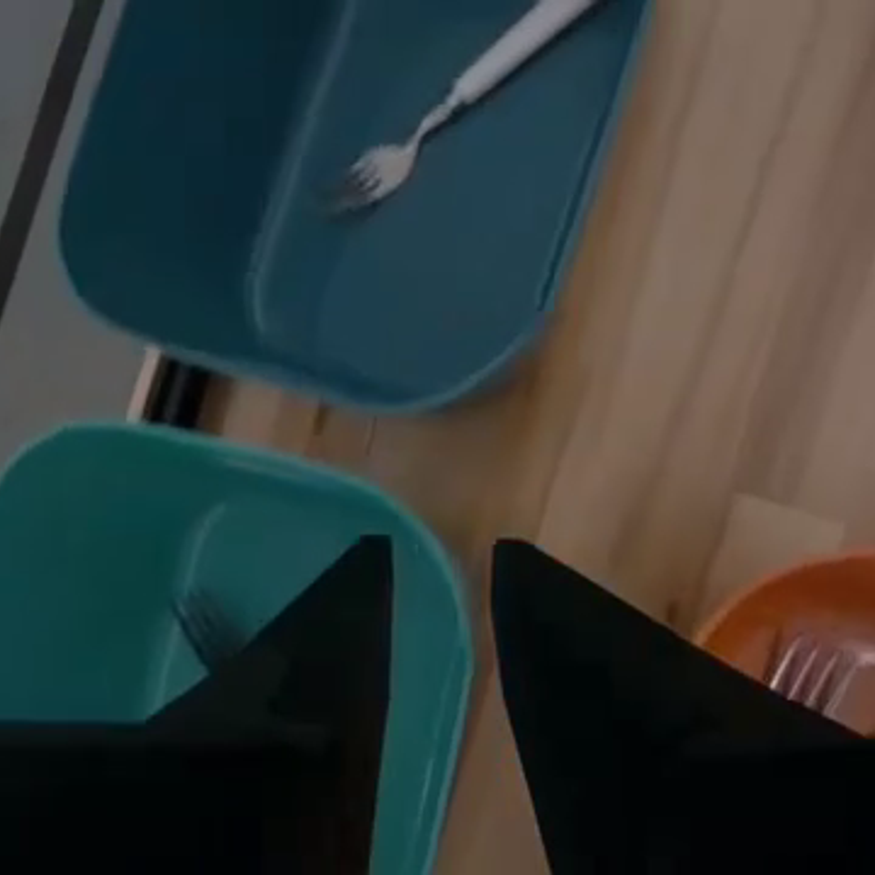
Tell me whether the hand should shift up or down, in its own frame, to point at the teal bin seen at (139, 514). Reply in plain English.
For pointing at the teal bin seen at (139, 514), the required vertical shift in the gripper's own frame is down.
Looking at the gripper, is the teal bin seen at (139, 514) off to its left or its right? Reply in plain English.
With respect to the fingers, the teal bin seen at (139, 514) is located on the left.
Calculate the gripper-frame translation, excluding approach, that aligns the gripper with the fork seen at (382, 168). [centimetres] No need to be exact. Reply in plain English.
To face the fork seen at (382, 168) head-on, the hand should translate 1 cm left and 5 cm up.
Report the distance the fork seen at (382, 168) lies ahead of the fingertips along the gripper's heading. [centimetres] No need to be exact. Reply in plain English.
Moving straight along its axis, the tool tip reaches the level of the fork seen at (382, 168) after 30 cm.
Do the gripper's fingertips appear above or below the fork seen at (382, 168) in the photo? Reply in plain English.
In the photo, the gripper's fingertips are below the fork seen at (382, 168).
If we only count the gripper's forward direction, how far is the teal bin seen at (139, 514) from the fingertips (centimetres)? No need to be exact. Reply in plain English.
The forward distance from the fingertips along the gripper's pointing direction to the teal bin seen at (139, 514) is 22 cm.
